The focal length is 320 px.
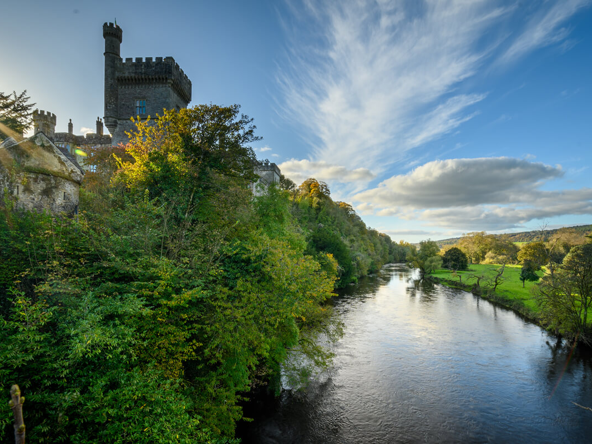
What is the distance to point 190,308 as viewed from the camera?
12.0 metres

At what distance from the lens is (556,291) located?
23.0 m

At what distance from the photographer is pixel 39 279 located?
10822mm

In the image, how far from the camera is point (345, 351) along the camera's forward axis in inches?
853

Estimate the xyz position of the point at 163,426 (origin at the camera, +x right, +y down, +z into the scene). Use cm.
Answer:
(-299, 464, 743)

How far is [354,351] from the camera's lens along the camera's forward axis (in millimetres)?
21625

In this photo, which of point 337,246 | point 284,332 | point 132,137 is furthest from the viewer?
point 337,246

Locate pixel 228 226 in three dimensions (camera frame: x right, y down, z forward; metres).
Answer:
(-3.47, 0.22, 16.92)

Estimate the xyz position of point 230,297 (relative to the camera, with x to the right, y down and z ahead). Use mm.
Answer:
(-2704, 3150, 13515)

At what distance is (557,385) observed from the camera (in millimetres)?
17316

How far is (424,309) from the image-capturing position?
34045 mm

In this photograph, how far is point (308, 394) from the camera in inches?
642

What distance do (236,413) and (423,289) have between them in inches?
1668

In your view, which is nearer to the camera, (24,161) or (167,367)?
(167,367)

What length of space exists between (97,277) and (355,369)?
1458 centimetres

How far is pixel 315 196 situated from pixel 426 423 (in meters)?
57.1

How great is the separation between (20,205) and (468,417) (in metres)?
21.5

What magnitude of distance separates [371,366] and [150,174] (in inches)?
660

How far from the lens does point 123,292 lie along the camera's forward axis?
10780 millimetres

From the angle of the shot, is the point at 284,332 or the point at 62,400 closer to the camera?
the point at 62,400

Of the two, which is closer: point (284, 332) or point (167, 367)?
point (167, 367)

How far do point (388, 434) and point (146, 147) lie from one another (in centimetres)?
1992

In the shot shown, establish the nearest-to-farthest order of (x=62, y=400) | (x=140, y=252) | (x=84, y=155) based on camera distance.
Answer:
(x=62, y=400)
(x=140, y=252)
(x=84, y=155)
